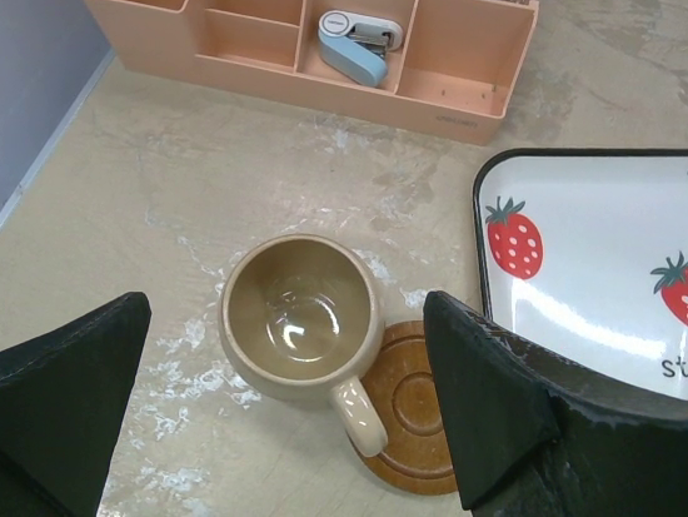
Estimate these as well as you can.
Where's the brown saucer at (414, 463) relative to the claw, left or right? right
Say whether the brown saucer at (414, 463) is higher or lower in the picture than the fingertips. lower
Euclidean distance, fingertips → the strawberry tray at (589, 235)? 0.308 m
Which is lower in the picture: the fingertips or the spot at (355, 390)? the spot at (355, 390)
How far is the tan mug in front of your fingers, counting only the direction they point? 0.097 m
